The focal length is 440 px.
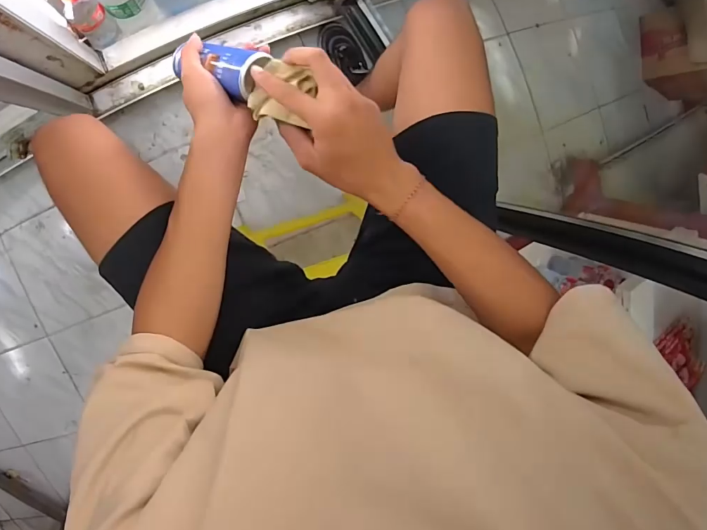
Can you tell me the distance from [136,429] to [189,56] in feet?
1.181

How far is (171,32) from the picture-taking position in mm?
698

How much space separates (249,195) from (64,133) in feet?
1.993

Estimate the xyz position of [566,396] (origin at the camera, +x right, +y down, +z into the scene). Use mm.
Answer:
(157, 93, 274)

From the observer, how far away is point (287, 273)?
51.0 cm

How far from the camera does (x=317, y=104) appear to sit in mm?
357

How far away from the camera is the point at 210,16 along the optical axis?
0.706m

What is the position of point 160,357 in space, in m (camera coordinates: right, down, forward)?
(-0.170, 0.086, 0.357)

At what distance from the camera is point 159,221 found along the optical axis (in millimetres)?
400

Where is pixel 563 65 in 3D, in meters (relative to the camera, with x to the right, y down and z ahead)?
(0.738, -0.623, 1.215)

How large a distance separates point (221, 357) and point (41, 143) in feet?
1.036

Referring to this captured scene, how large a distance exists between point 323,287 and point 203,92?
0.257 meters

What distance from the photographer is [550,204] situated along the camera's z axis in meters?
1.210

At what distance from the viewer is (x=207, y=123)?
1.250ft

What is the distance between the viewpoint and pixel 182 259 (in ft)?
1.243

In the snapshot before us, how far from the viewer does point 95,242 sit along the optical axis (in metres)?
0.411
